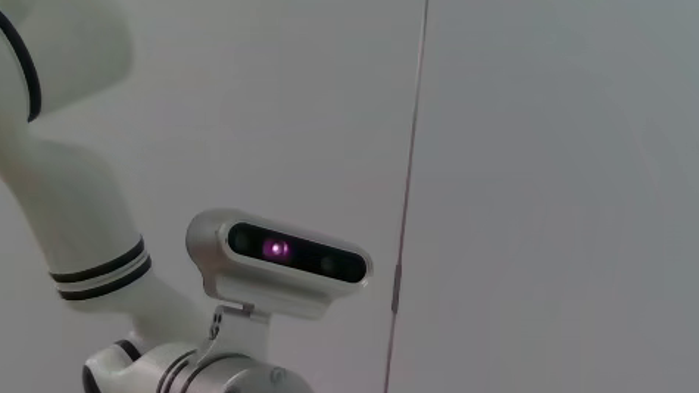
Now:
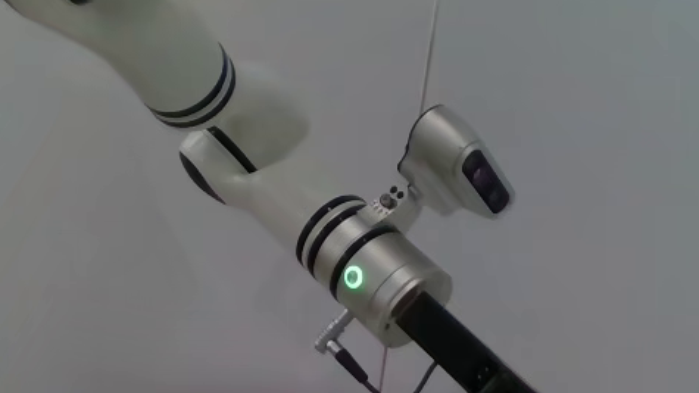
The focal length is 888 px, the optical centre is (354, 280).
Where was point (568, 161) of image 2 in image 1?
[551, 225]
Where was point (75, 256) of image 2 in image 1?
[75, 338]
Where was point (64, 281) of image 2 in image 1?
[64, 363]
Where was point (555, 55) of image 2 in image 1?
[532, 126]
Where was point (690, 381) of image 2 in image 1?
out of view
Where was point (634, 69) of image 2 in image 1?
[608, 137]
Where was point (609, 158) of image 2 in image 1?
[590, 221]
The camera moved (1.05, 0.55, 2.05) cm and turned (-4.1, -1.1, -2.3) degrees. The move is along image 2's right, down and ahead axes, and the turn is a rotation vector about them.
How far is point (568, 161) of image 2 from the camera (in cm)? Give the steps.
Same point in image 1: (551, 225)
Lens distortion: small
Without the rotation = (551, 225) rotated by (4.1, 1.1, 2.3) degrees = (574, 169)
Parallax in y = 169 - 161 = 8 px, too small to triangulate
Estimated depth ≈ 79.3 cm
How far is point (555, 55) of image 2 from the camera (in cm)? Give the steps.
Same point in image 1: (532, 126)
Lens distortion: small
Without the rotation = (532, 126) rotated by (4.1, 1.1, 2.3) degrees = (560, 67)
Parallax in y = 67 - 55 = 12 px
Pixels from centre = 67 - 280 = -213 px
Depth = (focal length · move down - pixels from centre · move ahead) / parallax = (888 · 0.55 - (-213) · 2.05) / 12 = (488.4 - (-436.65)) / 12 = 925.05 / 12 = 77.1 cm
